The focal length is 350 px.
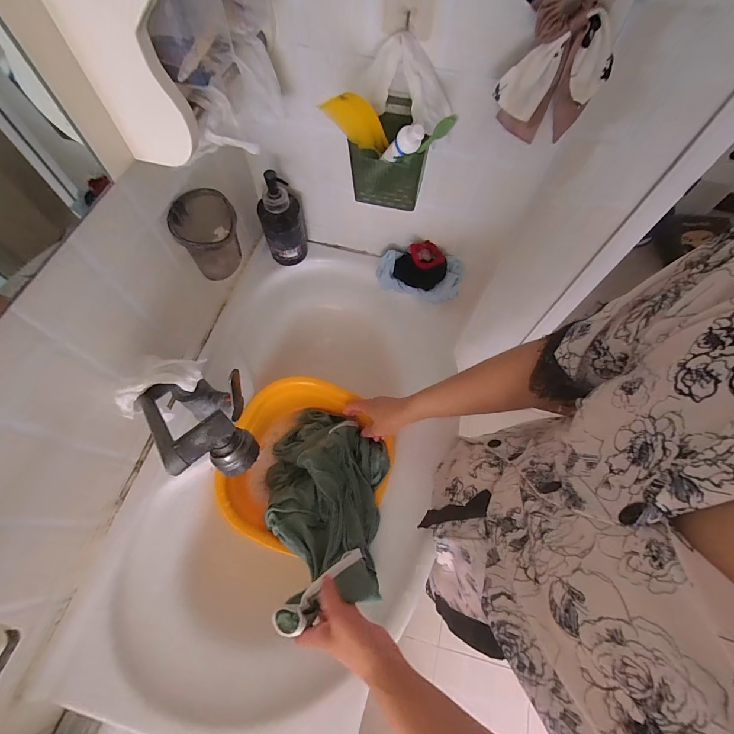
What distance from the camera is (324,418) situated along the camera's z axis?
68.5 centimetres

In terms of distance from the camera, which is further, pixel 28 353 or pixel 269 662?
pixel 269 662

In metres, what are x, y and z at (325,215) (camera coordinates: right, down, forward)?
(-0.083, -0.307, 0.707)

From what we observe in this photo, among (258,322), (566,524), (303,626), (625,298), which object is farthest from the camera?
(258,322)

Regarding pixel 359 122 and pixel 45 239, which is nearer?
pixel 359 122

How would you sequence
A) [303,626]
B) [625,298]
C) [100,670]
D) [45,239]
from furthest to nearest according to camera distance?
[45,239], [100,670], [303,626], [625,298]

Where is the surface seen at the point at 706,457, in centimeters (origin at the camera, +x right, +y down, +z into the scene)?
(17.0, 4.6, 17.5)

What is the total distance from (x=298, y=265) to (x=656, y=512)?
706mm

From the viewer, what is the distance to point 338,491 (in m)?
0.588

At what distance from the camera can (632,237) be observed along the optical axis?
0.711 m

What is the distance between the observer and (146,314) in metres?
0.502

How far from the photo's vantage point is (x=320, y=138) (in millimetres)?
561

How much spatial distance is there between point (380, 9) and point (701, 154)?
526mm

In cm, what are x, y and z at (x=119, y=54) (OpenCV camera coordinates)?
(-21.3, -26.8, 30.0)

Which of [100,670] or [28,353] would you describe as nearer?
[28,353]

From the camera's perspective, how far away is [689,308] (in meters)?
0.229

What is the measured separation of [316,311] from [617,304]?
58.1 centimetres

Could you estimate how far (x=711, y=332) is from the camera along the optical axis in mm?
202

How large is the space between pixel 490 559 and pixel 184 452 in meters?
0.315

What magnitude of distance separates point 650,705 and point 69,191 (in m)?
1.455

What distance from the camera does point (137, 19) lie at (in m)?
0.276

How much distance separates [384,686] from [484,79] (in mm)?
719

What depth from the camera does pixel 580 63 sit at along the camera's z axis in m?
0.391
